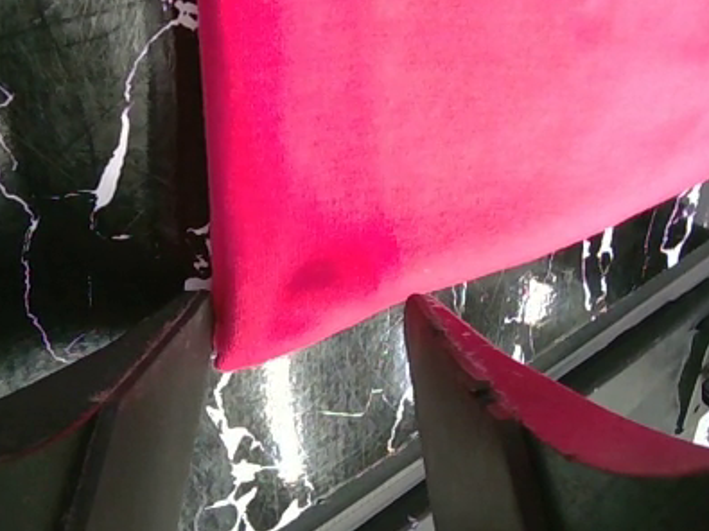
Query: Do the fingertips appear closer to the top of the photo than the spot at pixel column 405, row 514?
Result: Yes.
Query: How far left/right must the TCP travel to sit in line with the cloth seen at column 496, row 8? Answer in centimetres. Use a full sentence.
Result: The arm's lateral step to align the jaws with the cloth seen at column 496, row 8 is 4.2 cm to the right.
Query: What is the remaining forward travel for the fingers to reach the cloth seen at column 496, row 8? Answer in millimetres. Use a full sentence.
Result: The gripper's remaining advance to be level with the cloth seen at column 496, row 8 is 51 mm.
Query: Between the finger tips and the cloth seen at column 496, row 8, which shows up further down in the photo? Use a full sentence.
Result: The finger tips are further down in the photo.
